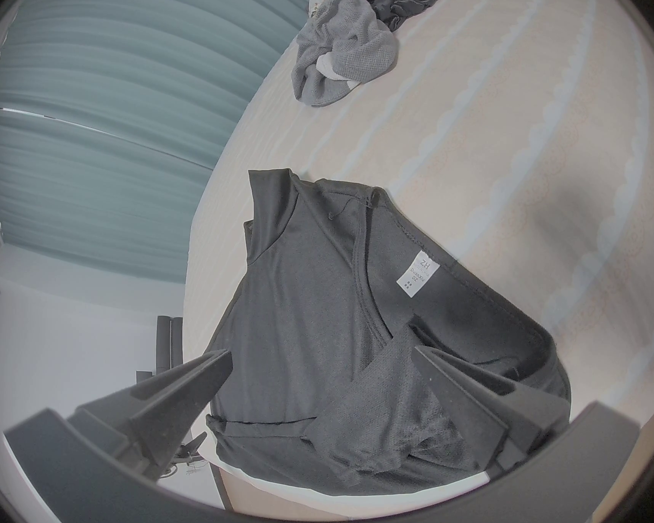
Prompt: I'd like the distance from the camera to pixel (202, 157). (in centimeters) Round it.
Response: 121

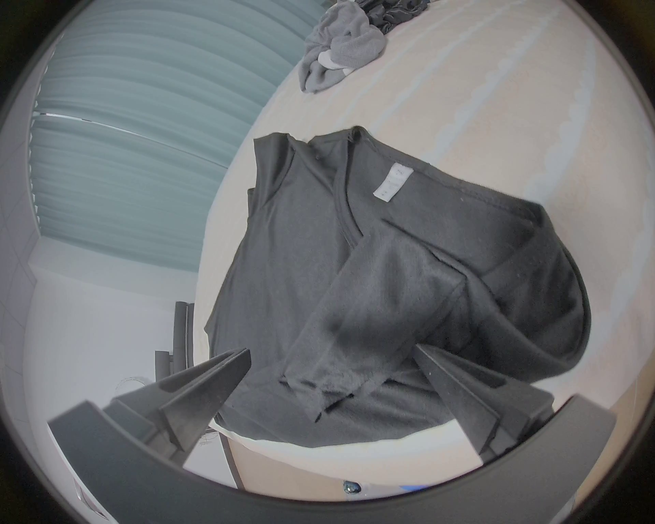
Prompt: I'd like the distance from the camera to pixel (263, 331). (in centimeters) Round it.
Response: 22

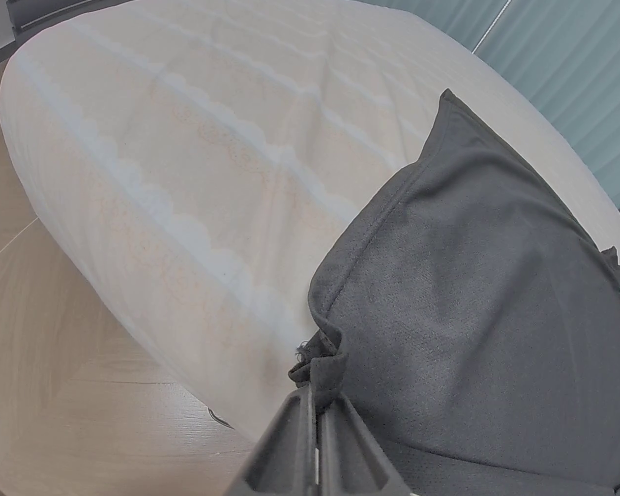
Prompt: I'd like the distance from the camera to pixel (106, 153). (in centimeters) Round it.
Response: 13

